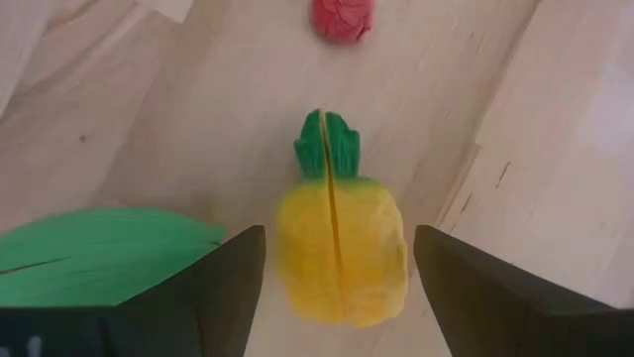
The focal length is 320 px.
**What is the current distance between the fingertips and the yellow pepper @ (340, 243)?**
7 mm

